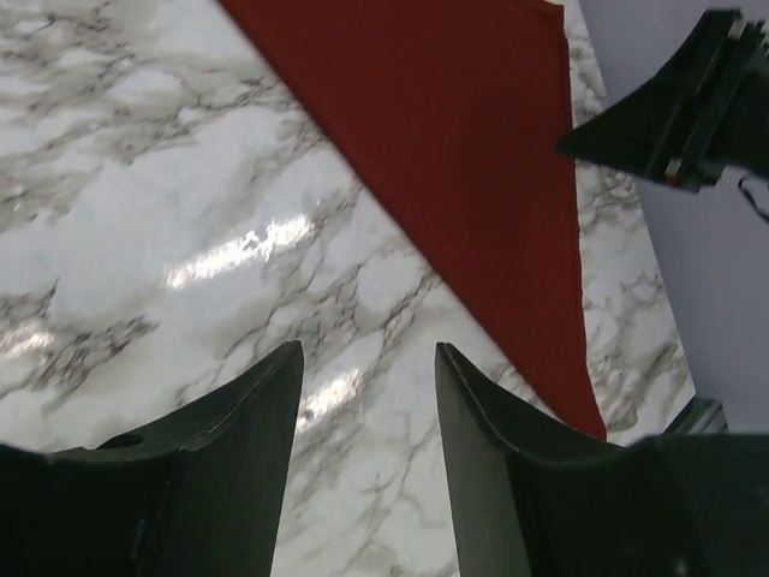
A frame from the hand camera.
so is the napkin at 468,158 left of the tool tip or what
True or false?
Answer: false
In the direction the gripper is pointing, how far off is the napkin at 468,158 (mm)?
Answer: 291 mm.
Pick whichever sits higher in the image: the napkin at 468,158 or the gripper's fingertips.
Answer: The napkin at 468,158.
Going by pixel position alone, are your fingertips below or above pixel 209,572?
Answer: Above.
